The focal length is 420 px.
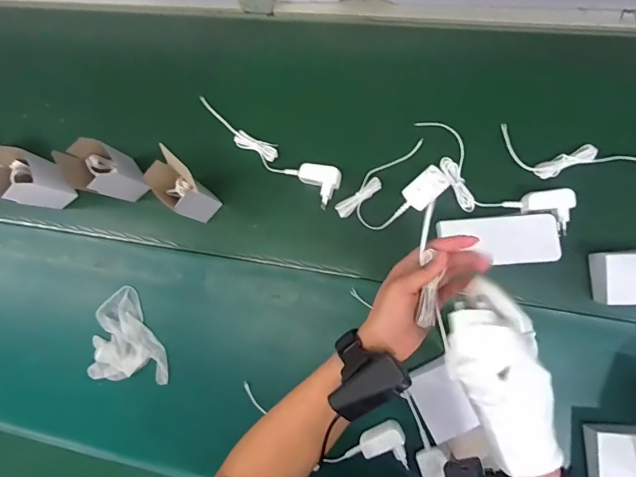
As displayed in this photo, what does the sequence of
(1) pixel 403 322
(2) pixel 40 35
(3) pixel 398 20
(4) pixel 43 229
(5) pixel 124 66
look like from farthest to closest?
1. (5) pixel 124 66
2. (2) pixel 40 35
3. (4) pixel 43 229
4. (3) pixel 398 20
5. (1) pixel 403 322

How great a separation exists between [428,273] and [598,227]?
359 mm

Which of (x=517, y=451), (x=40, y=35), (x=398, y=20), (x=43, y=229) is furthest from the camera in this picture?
(x=40, y=35)

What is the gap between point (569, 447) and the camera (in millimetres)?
546

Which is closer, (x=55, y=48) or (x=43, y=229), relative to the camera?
(x=43, y=229)

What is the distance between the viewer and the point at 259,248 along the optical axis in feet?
2.384

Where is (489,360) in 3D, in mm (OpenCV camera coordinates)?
(134, 96, 325)

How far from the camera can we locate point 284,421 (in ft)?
1.294

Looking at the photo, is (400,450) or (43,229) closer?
(400,450)

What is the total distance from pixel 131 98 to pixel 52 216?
344 mm

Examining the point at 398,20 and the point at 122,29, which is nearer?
the point at 398,20

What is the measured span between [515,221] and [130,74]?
84.4cm

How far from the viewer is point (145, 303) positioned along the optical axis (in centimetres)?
69.8

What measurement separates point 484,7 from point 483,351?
1.592ft

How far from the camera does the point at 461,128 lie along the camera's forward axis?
0.646 meters

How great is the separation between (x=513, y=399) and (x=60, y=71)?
97.5cm

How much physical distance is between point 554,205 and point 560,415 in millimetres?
283

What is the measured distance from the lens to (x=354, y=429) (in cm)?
59.2

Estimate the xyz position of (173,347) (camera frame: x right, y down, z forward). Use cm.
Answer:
(-25.7, 19.5, 72.9)

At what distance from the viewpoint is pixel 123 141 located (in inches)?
38.36

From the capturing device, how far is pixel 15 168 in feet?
2.129

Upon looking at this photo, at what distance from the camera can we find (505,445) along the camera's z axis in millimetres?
314

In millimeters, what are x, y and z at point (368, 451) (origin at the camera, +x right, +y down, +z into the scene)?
(69, 292, 563)
